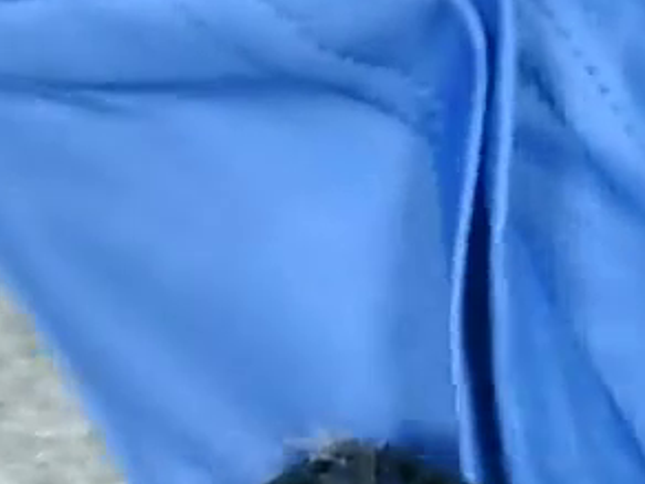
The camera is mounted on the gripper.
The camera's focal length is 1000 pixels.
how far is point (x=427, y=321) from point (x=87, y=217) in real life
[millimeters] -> 47
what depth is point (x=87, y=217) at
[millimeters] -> 137
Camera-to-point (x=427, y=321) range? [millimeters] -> 133
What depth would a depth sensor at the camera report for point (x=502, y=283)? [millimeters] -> 128
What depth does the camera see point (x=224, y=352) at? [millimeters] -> 140
